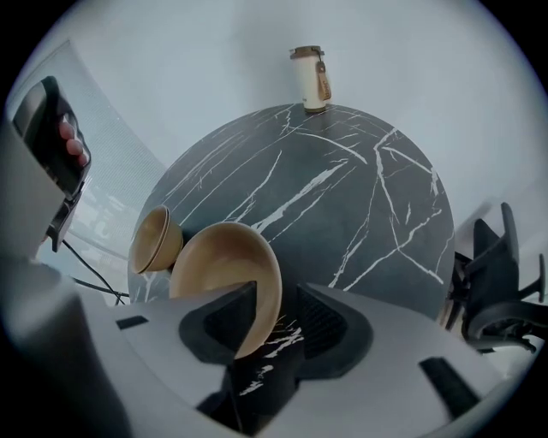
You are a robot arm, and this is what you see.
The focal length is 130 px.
- pixel of the bowl: <224, 261>
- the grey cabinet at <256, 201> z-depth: not in view
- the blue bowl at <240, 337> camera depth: blue bowl not visible
